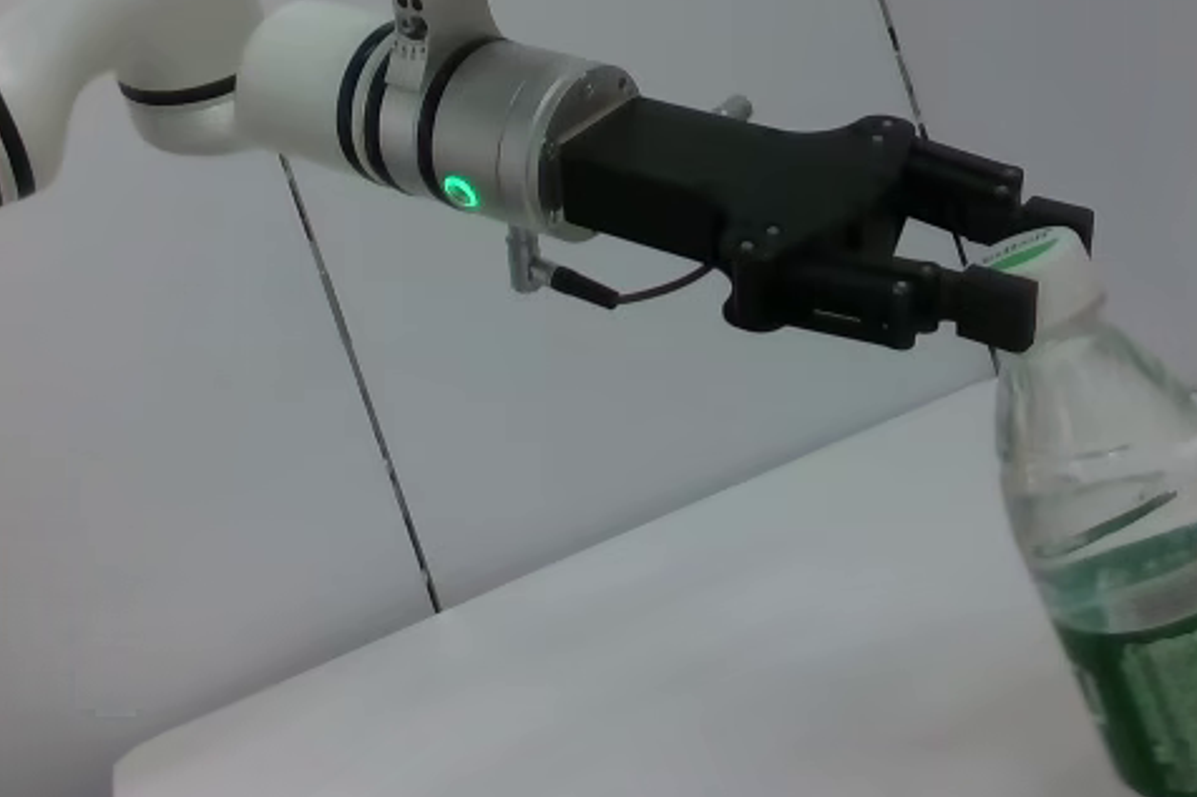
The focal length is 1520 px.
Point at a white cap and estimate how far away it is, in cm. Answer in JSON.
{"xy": [1047, 257], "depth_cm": 40.8}
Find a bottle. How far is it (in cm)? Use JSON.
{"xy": [1137, 534], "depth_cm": 40.3}
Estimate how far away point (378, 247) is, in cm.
89.7
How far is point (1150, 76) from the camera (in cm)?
79.7
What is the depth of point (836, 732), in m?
0.566
